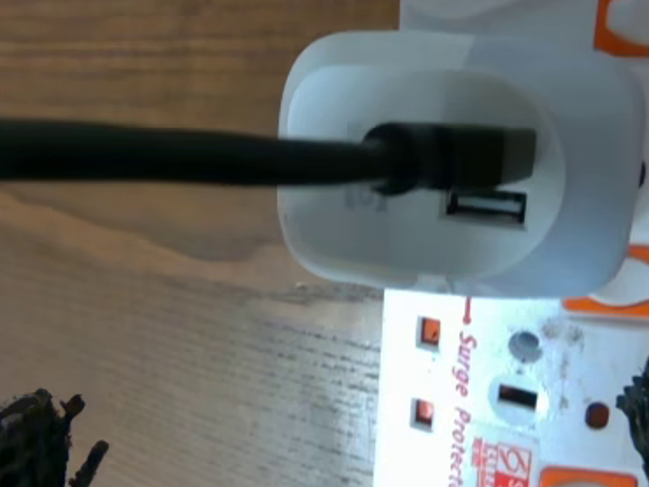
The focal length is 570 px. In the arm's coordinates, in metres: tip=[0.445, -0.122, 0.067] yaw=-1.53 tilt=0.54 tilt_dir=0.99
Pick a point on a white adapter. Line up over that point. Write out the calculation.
White adapter: at (527, 239)
Going straight down, the gripper lands at: (426, 329)
Gap right in the picture ≈ 0.028 m
Gap up in the picture ≈ 0.031 m
Picture right, in the arm's axes = (cos(yaw), sin(yaw)) = (cos(-1.53), sin(-1.53)) = (0.041, -0.999)
Picture up, in the arm's axes = (-sin(yaw), cos(yaw)) = (0.999, 0.041)
Move = gap right × picture right + gap up × picture up = 0.028 × (0.041, -0.999) + 0.031 × (0.999, 0.041) = (0.032, -0.027) m
Goal = tip + move = (0.445, -0.122) + (0.032, -0.027) = (0.477, -0.149) m
Distance to move = √(0.032² + (-0.027)²) = 0.042 m
Lined up already (within 0.02 m)? 0.042 ≥ 0.02, so no
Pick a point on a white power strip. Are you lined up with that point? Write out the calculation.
White power strip: at (506, 456)
Going straight down, the gripper lands at: (426, 329)
Gap right in the picture ≈ 0.021 m
Gap up in the picture ≈ -0.030 m
Picture right, in the arm's axes = (cos(yaw), sin(yaw)) = (cos(-1.53), sin(-1.53)) = (0.041, -0.999)
Picture up, in the arm's axes = (-sin(yaw), cos(yaw)) = (0.999, 0.041)
Move = gap right × picture right + gap up × picture up = 0.021 × (0.041, -0.999) + (-0.030) × (0.999, 0.041) = (-0.029, -0.022) m
Goal = tip + move = (0.445, -0.122) + (-0.029, -0.022) = (0.416, -0.144) m
Distance to move = √((-0.029)² + (-0.022)²) = 0.036 m
Lined up (within 0.02 m)? 0.036 ≥ 0.02, so no
